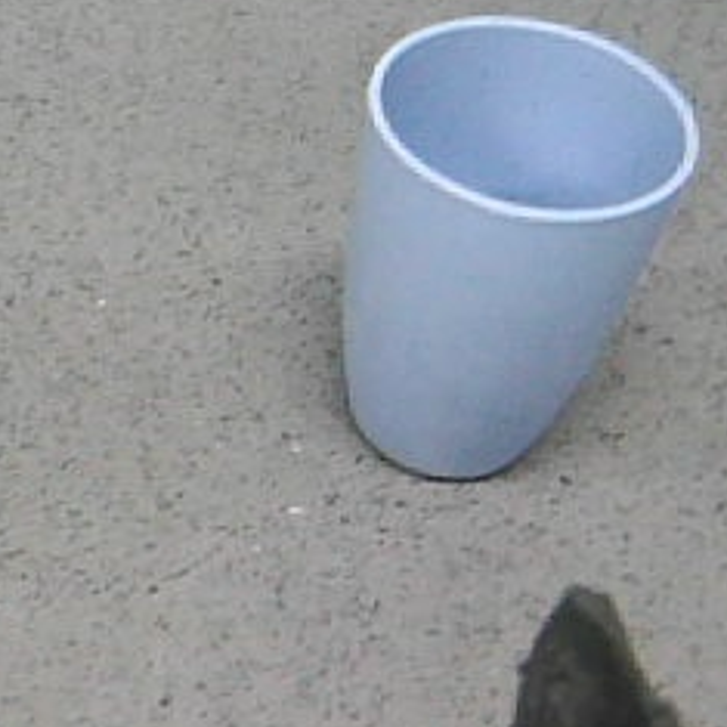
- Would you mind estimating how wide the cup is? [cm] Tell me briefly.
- The real width of the cup is roughly 6.9 centimetres.
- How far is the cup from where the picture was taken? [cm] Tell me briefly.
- The estimated depth of the cup from the camera is 40.5 centimetres.
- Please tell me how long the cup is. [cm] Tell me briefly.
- The estimated length of the cup is 11.9 centimetres.
